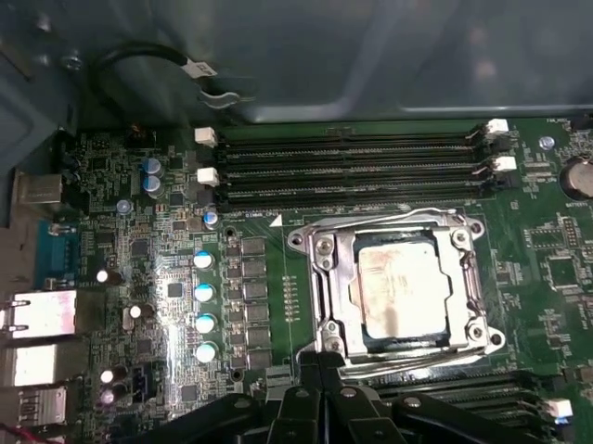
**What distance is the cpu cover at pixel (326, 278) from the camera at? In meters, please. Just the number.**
0.174

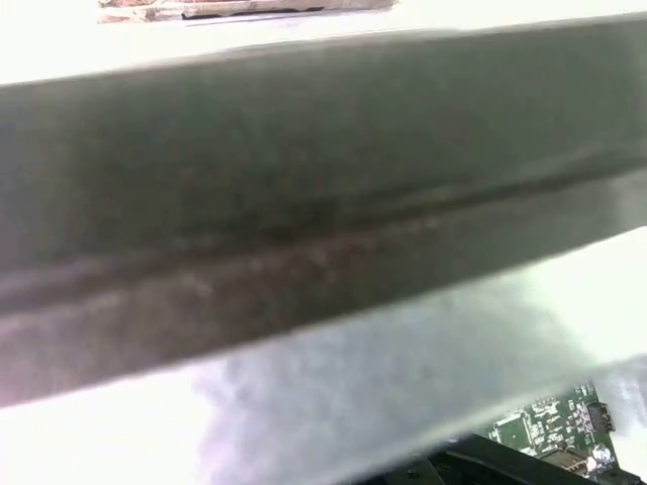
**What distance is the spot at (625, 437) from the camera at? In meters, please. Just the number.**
0.208

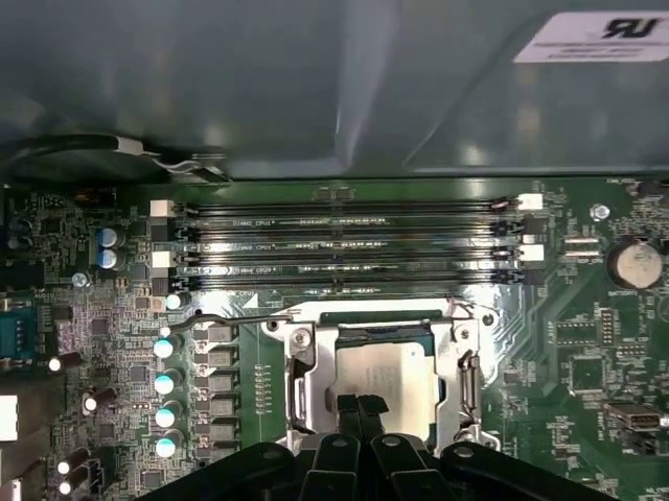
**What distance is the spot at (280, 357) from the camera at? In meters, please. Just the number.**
0.179

